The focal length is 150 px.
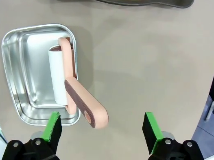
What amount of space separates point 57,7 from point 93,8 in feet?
0.22

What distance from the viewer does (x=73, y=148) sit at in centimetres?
37.1

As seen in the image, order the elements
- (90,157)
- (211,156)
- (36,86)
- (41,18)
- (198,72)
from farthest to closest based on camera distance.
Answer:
1. (211,156)
2. (90,157)
3. (198,72)
4. (36,86)
5. (41,18)

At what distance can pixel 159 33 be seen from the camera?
0.904 ft

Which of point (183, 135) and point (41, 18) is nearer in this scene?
point (41, 18)

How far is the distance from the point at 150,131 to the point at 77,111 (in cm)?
17.4

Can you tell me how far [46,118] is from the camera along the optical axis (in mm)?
274

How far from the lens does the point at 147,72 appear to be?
306 mm

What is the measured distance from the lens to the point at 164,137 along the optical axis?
98 millimetres

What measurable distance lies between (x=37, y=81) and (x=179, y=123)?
0.39 m

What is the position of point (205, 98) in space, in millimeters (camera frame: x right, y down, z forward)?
(290, 54, 361)

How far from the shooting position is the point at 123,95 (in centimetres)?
32.1

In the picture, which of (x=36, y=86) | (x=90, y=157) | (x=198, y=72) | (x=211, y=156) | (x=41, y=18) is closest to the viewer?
(x=41, y=18)

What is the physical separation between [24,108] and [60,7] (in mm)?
212

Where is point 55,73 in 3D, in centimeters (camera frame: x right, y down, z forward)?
(-8.6, -1.0, 23.6)

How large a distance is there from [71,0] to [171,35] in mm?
210

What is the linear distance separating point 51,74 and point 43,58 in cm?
5.1

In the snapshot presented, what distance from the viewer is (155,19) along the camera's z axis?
263 millimetres

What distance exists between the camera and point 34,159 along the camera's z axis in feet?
0.28

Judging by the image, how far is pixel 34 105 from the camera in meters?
0.29

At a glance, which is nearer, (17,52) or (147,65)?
(17,52)

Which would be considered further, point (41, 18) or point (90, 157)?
point (90, 157)

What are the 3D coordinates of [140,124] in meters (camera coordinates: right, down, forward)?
(0.087, 0.116, 0.362)
